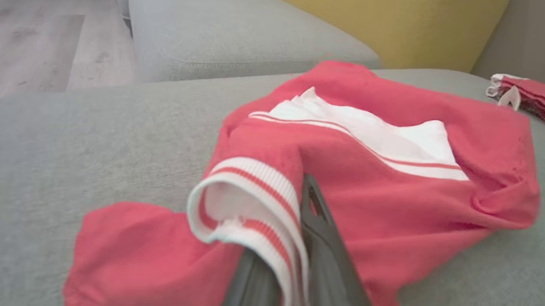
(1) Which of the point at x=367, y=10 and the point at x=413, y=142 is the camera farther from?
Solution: point at x=367, y=10
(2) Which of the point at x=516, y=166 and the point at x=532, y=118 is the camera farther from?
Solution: point at x=532, y=118
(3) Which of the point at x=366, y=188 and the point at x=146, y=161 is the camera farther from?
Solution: point at x=146, y=161
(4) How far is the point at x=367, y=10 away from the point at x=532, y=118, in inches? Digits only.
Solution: 22.2
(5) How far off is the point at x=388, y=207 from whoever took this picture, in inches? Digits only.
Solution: 5.1
